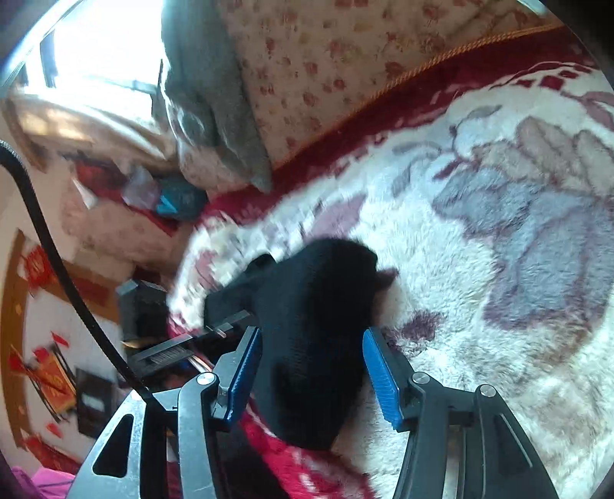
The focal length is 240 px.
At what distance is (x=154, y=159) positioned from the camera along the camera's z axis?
837 mm

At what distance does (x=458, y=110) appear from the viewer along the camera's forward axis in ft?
0.449

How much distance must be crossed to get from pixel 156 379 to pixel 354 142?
396mm

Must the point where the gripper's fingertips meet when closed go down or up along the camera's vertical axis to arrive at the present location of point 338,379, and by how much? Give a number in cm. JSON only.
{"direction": "down", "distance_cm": 2.4}

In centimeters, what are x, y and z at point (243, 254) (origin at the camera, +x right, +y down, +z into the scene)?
(-16.7, -4.6, 59.2)

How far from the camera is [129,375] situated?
5.7cm

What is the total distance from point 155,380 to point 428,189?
0.969 feet

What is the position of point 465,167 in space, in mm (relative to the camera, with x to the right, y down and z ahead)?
(98, -66, 115)

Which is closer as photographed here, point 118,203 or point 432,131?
point 432,131

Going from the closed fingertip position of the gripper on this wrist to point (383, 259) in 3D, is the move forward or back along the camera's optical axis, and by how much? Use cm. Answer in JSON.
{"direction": "forward", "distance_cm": 3.0}

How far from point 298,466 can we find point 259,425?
0.278 feet

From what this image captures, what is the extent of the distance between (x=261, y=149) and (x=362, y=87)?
282mm

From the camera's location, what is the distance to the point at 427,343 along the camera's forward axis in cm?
10.7

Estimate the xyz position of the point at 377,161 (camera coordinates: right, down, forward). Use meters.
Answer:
(0.072, -0.117, 0.223)

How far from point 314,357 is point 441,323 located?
70 millimetres

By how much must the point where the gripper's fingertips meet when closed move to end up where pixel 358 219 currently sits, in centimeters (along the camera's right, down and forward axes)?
(4.3, -8.3, 7.3)

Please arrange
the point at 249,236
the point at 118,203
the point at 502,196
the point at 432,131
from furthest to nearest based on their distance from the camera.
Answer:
the point at 118,203 → the point at 249,236 → the point at 432,131 → the point at 502,196

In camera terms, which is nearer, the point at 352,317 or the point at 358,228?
the point at 352,317

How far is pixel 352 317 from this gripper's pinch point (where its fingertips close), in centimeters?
2.7

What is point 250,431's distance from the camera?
9.44 inches

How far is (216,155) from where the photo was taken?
62.0cm

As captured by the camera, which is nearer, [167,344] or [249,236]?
[167,344]

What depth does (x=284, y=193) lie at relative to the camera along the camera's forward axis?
19.65 inches

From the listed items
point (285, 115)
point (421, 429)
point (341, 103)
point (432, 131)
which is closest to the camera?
point (421, 429)

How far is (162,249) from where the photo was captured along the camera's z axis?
1.474 metres

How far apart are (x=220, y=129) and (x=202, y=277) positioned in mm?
400

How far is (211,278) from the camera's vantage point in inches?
24.07
